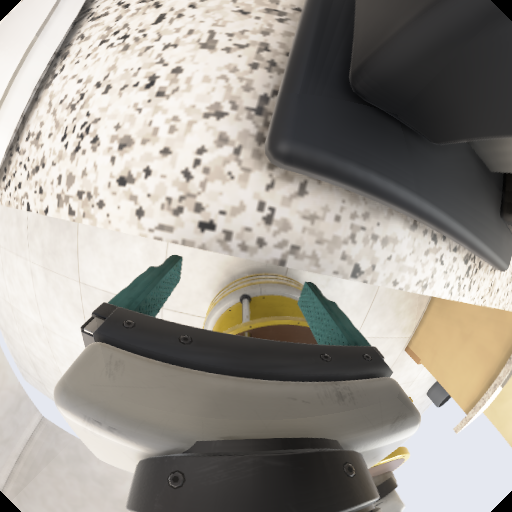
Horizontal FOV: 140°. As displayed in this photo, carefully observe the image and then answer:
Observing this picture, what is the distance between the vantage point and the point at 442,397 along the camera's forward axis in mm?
1387

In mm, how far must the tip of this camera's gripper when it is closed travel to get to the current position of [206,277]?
863

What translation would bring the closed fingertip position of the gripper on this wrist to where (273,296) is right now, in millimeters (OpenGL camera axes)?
(83, -142, -656)

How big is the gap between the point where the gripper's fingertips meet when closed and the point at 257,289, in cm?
65.9

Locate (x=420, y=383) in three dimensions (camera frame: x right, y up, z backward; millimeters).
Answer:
(1872, -1451, -1538)

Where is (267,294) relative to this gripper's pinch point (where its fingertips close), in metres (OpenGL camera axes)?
(0.058, -0.133, -0.653)

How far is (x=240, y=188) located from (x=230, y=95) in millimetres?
43

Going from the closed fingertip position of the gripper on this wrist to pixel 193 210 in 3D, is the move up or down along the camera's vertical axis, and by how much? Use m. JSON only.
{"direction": "up", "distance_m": 0.042}

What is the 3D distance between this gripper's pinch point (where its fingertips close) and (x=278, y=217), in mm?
106

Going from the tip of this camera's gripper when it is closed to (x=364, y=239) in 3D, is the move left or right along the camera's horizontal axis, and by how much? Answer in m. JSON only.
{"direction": "right", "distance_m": 0.065}

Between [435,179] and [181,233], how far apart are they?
0.116m

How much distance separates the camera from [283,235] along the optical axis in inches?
3.53

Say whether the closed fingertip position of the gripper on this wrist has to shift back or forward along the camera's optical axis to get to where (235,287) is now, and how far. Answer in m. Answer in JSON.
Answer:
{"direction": "forward", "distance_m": 0.702}

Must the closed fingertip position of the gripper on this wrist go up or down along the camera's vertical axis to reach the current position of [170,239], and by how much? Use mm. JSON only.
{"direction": "up", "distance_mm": 30}

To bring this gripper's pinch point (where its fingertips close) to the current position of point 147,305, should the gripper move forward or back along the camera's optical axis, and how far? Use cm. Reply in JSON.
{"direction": "back", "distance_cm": 8.3}

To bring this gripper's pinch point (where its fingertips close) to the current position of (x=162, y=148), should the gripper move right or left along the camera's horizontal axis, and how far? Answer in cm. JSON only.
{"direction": "left", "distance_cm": 2.8}

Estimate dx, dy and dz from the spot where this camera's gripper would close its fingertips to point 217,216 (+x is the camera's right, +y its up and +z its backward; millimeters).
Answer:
(-4, 39, 98)

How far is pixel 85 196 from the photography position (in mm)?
77

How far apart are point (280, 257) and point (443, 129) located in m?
0.086

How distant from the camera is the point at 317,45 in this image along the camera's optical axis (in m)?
0.047
